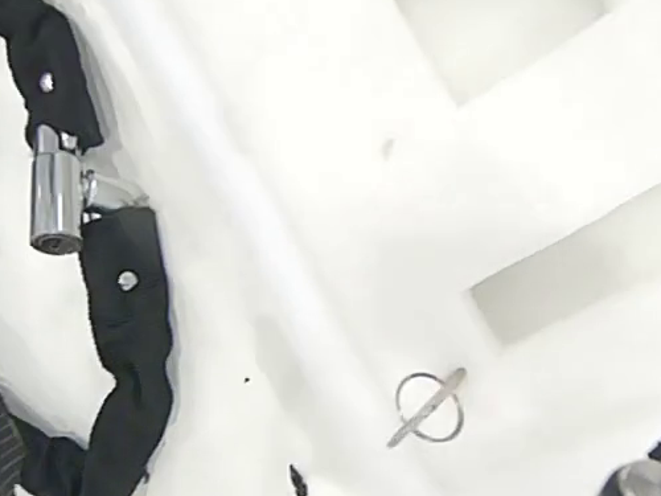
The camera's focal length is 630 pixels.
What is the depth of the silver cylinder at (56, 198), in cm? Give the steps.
True size ≈ 4.8 cm
Edge pixels: (55, 256), (59, 134)
Size in pixels = √((59 - 55)² + (256 - 134)²) = 122 px
Distance from the camera = focal length × true size / size in pixels = 630 × 4.8 / 122 = 24.8 cm
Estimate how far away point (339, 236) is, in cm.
23.4
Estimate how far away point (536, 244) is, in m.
0.181
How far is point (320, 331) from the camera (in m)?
0.245
